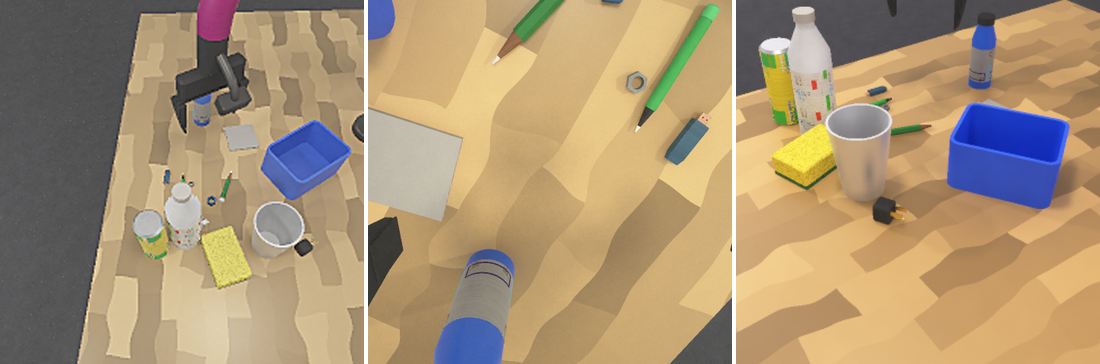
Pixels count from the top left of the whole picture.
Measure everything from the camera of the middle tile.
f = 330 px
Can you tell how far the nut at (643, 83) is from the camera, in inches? 9.2 in.
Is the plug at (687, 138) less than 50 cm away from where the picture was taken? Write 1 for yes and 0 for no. 1
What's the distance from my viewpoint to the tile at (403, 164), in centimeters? 25.5 cm.
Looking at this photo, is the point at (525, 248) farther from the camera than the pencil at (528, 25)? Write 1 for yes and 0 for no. 1
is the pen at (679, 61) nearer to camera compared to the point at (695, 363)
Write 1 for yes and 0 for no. 1
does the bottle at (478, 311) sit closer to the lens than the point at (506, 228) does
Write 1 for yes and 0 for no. 1
